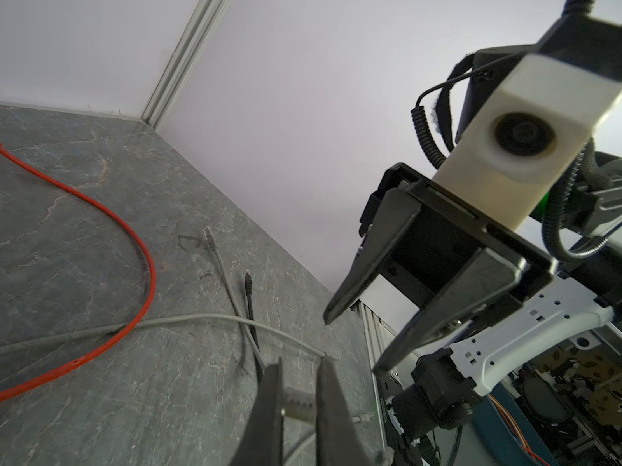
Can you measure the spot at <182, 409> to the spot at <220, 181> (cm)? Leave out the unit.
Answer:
55
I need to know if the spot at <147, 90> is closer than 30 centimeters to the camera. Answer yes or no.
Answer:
No.
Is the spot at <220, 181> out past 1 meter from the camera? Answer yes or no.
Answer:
No.
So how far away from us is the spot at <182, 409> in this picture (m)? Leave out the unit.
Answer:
0.24
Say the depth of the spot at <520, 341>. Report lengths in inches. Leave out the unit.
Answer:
15
